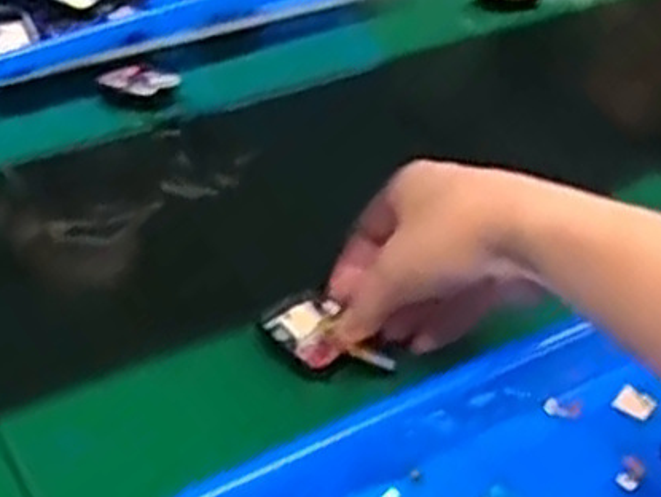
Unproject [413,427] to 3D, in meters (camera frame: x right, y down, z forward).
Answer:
(0.035, 0.075, 0.491)

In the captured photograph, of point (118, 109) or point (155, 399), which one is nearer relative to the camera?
point (155, 399)

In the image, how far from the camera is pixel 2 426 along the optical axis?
1.663ft

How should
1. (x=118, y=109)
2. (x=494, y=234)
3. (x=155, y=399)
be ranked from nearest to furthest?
1. (x=494, y=234)
2. (x=155, y=399)
3. (x=118, y=109)

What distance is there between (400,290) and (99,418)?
5.59 inches

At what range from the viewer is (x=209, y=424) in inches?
20.21

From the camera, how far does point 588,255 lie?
0.430 metres

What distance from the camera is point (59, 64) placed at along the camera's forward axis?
2.438 ft

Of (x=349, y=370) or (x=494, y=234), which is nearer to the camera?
(x=494, y=234)

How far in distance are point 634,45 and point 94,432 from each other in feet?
3.045

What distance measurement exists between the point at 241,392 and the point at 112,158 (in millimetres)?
537

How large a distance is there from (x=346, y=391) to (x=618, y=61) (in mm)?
899

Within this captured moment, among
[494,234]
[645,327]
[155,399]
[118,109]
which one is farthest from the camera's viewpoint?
[118,109]

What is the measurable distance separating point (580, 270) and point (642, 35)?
2.882 ft

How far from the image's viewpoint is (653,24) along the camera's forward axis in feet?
3.997

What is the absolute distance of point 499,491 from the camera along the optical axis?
0.469 meters

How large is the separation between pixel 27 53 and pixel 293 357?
31.9 cm

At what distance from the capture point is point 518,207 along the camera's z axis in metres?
0.458

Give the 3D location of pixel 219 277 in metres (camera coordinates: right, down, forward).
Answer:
(-0.131, 0.034, 1.369)

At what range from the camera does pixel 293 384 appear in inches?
20.60

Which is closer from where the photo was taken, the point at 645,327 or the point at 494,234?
the point at 645,327

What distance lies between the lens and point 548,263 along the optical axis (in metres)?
0.447

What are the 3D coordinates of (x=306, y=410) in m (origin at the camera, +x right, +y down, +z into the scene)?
(-0.010, 0.071, 0.518)
